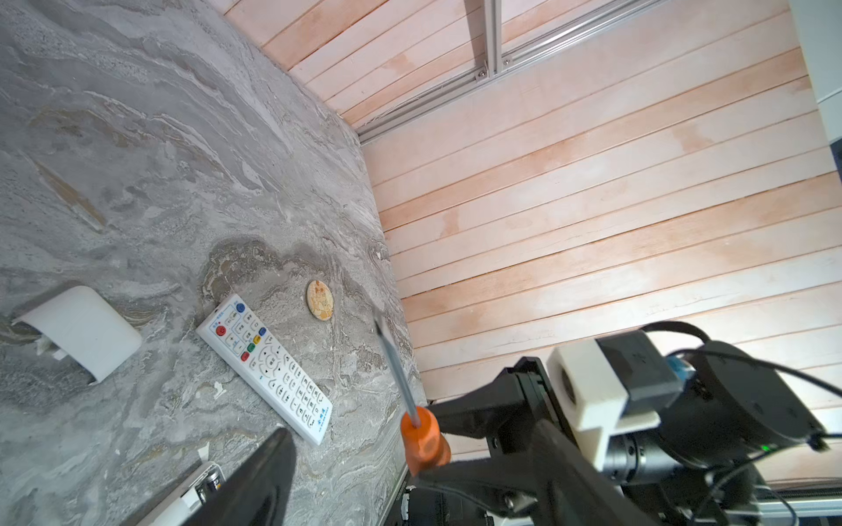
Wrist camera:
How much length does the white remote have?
About 18 cm.
